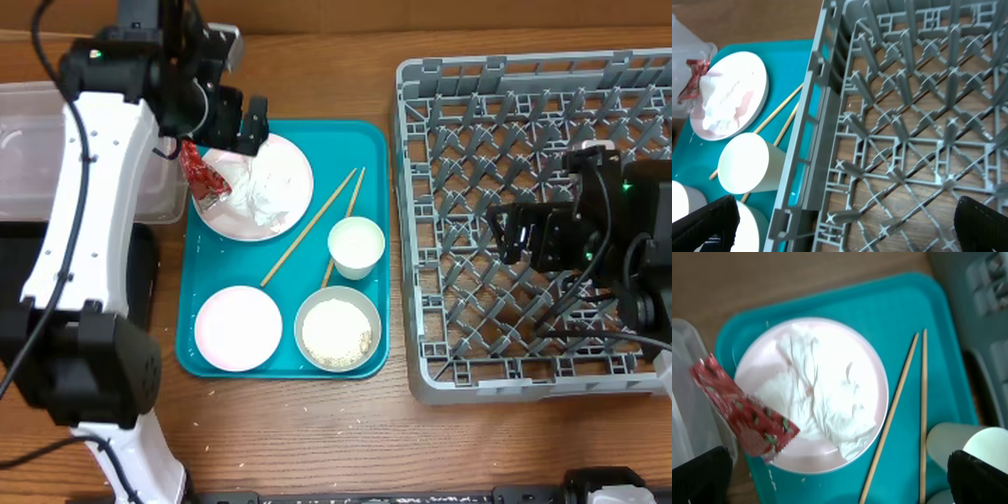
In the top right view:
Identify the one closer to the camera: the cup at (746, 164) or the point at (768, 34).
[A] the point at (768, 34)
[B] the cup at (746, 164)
[B] the cup at (746, 164)
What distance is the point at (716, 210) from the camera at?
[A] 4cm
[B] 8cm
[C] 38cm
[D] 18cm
[B] 8cm
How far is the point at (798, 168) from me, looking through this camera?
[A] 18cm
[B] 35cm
[B] 35cm
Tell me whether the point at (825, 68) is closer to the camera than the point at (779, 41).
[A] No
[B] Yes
[B] Yes
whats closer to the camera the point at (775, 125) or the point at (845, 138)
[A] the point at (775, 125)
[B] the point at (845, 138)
[B] the point at (845, 138)
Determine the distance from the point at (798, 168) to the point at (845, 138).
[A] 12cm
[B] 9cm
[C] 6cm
[B] 9cm
